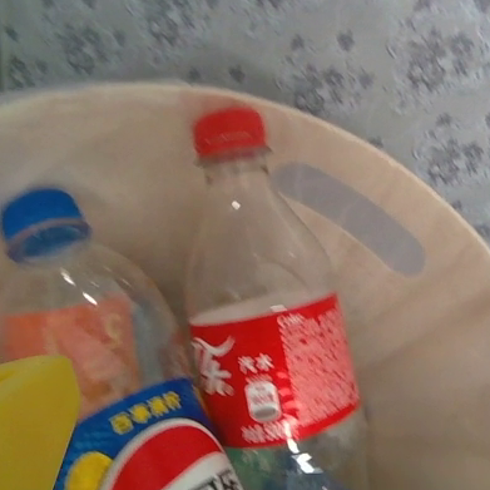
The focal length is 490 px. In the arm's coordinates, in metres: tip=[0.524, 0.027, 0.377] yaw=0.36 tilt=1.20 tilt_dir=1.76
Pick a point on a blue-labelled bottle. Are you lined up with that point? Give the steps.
Blue-labelled bottle: at (159, 455)
Going straight down, the gripper lands at: (207, 474)
Gap right in the image ≈ -0.016 m
Gap up in the image ≈ 0.004 m
Image right, in the arm's axes = (cos(yaw), sin(yaw)) = (cos(0.36), sin(0.36)) = (0.936, 0.352)
Image up, in the arm's axes = (-sin(yaw), cos(yaw)) = (-0.352, 0.936)
Move = gap right × image right + gap up × image up = -0.016 × (0.936, 0.352) + 0.004 × (-0.352, 0.936) = (-0.016, -0.002) m
Target = tip + move = (0.524, 0.027) + (-0.016, -0.002) = (0.508, 0.025) m
Distance to move = √((-0.016)² + (-0.002)²) = 0.016 m
Lined up (within 0.02 m)? 0.016 < 0.02, so yes
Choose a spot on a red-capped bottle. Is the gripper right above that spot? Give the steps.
Red-capped bottle: at (268, 367)
Going straight down, the gripper lands at: (207, 474)
Gap right in the image ≈ 0.016 m
Gap up in the image ≈ 0.034 m
Image right, in the arm's axes = (cos(yaw), sin(yaw)) = (cos(0.36), sin(0.36)) = (0.936, 0.352)
Image up, in the arm's axes = (-sin(yaw), cos(yaw)) = (-0.352, 0.936)
Move = gap right × image right + gap up × image up = 0.016 × (0.936, 0.352) + 0.034 × (-0.352, 0.936) = (0.003, 0.037) m
Target = tip + move = (0.524, 0.027) + (0.003, 0.037) = (0.527, 0.064) m
Distance to move = √(0.003² + 0.037²) = 0.037 m
Lined up (within 0.02 m)? 0.037 ≥ 0.02, so no
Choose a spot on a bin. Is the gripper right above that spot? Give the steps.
Bin: at (454, 311)
Going straight down, the gripper lands at: (207, 474)
Gap right in the image ≈ 0.110 m
Gap up in the image ≈ 0.080 m
Image right, in the arm's axes = (cos(yaw), sin(yaw)) = (cos(0.36), sin(0.36)) = (0.936, 0.352)
Image up, in the arm's axes = (-sin(yaw), cos(yaw)) = (-0.352, 0.936)
Move = gap right × image right + gap up × image up = 0.110 × (0.936, 0.352) + 0.080 × (-0.352, 0.936) = (0.075, 0.114) m
Target = tip + move = (0.524, 0.027) + (0.075, 0.114) = (0.599, 0.141) m
Distance to move = √(0.075² + 0.114²) = 0.136 m
Lined up (within 0.02 m)? 0.136 ≥ 0.02, so no
